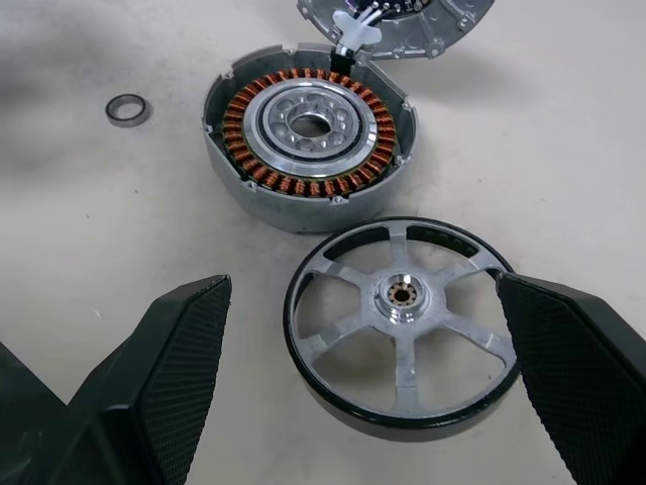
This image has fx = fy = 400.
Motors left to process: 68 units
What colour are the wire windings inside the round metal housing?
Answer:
The windings are copper-orange.
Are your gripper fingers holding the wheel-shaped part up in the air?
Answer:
No, the wheel-shaped part is resting on the surface.
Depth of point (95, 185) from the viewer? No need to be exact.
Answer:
18 centimeters.
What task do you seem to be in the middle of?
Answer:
You seem to be assembling or taking apart an electric motor.
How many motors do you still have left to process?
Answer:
68 units
